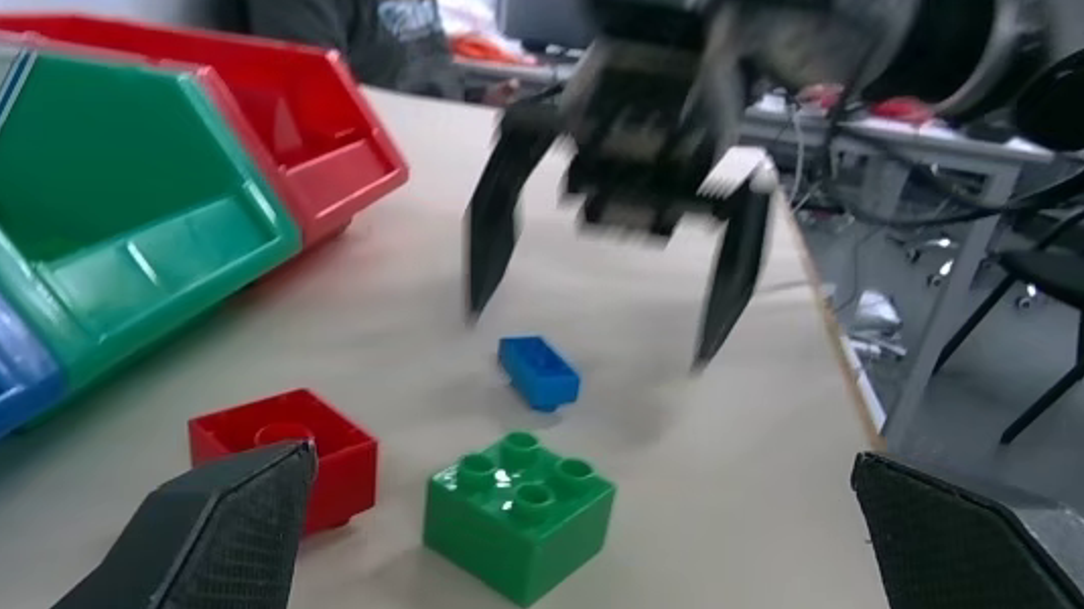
The true width of the green block at (518, 512) is 41 millimetres.
The green block at (518, 512) lies at roughly 177 millimetres from the camera.
